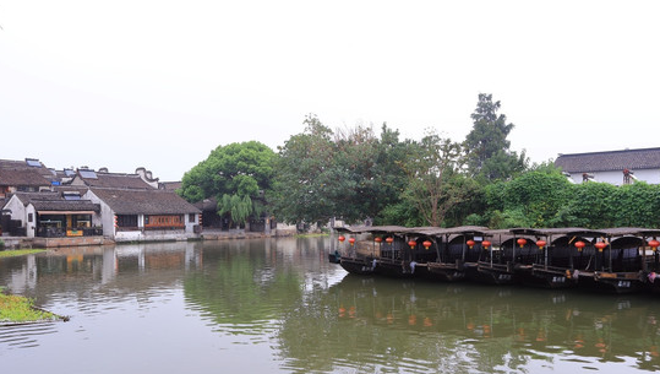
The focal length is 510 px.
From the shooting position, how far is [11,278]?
2106 centimetres

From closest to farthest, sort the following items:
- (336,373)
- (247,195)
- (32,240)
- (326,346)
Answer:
(336,373) < (326,346) < (32,240) < (247,195)

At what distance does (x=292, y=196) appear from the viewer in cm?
3141

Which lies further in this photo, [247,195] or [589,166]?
[247,195]

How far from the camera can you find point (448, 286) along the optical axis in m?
19.1

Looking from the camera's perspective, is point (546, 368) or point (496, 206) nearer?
point (546, 368)

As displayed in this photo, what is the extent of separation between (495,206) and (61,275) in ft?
70.1

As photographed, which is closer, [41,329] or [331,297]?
[41,329]

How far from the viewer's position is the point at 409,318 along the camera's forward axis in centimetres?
1370

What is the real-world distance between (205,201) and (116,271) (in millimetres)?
33086

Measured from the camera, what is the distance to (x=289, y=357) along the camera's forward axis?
1030 cm

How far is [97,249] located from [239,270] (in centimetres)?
1799

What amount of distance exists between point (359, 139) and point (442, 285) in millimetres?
17831

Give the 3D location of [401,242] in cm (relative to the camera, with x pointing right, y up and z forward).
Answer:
(308, -239, 2222)

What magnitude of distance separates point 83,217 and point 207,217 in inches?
582

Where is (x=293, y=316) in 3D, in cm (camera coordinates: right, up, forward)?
(-101, -355, 1398)

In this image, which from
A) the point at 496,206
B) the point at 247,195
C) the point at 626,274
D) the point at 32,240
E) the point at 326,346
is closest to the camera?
the point at 326,346

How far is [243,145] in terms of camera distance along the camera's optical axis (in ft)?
176

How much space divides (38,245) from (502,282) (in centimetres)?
3381

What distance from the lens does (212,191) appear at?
53289mm

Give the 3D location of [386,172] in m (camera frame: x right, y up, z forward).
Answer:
(3.30, 0.87, 29.96)

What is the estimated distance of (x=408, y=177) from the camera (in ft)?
93.1

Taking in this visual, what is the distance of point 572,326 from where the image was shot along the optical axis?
41.1ft
